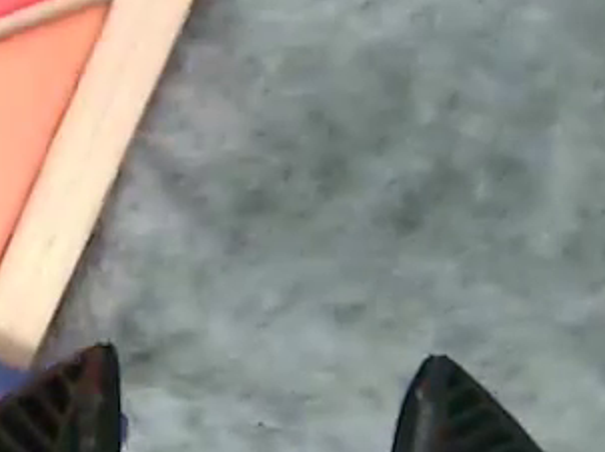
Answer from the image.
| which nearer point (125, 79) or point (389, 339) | Point (125, 79). |
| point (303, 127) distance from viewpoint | 14.2 centimeters. |
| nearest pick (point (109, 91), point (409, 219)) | Point (109, 91). |
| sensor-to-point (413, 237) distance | 15.0 centimeters. |
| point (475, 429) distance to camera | 11.1 centimeters. |
